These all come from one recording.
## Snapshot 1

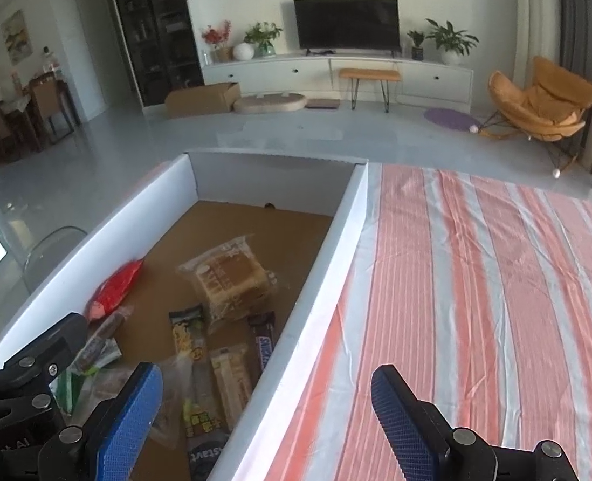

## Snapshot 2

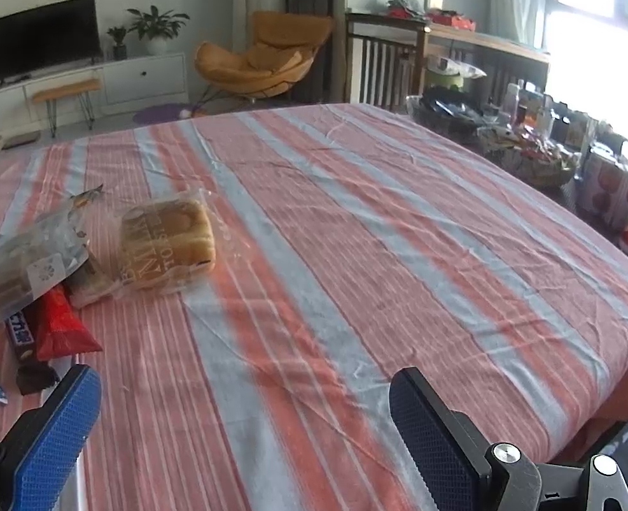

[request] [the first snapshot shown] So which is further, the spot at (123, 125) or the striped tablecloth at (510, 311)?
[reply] the spot at (123, 125)
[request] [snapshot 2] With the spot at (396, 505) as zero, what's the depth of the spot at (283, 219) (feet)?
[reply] 0.7ft
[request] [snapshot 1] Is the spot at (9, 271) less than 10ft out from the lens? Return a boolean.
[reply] true
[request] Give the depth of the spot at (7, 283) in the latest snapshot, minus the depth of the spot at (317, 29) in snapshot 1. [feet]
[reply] -7.4ft
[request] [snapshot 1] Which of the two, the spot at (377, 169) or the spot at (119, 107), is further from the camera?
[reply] the spot at (119, 107)
